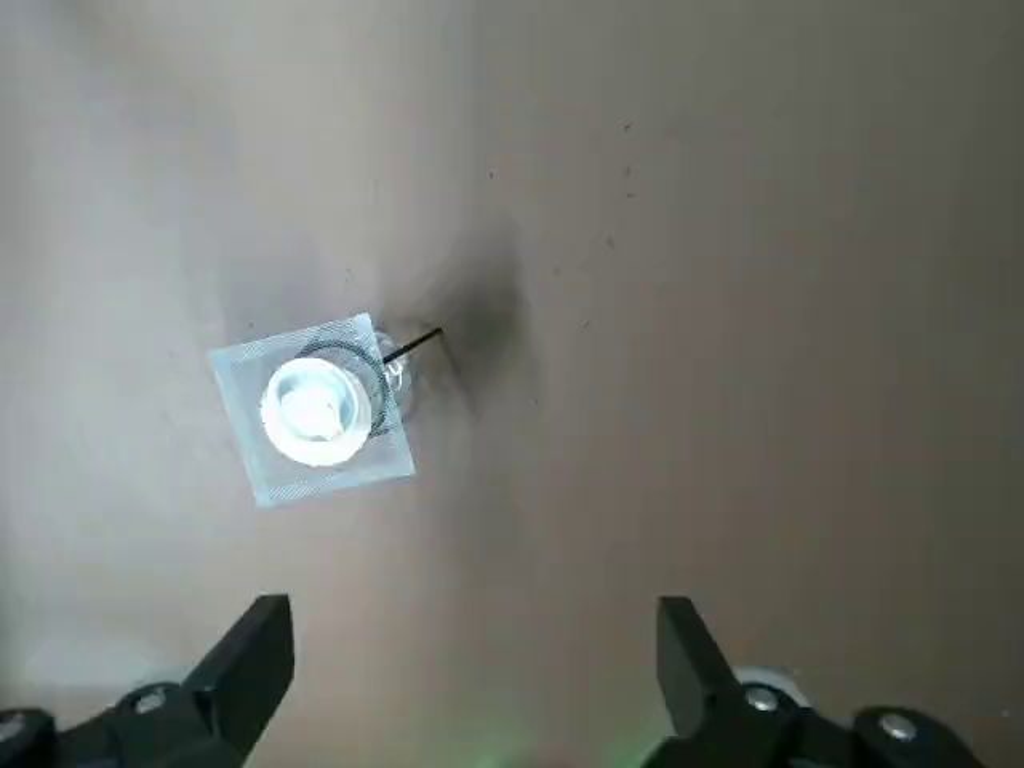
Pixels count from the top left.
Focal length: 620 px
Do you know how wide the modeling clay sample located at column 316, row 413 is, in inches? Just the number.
3.3
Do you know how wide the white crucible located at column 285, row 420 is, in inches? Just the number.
3.3
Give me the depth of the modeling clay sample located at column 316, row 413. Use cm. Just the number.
46.2
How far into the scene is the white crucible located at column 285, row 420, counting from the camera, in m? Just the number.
0.464
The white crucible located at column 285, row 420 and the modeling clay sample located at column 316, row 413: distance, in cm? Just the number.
2.4
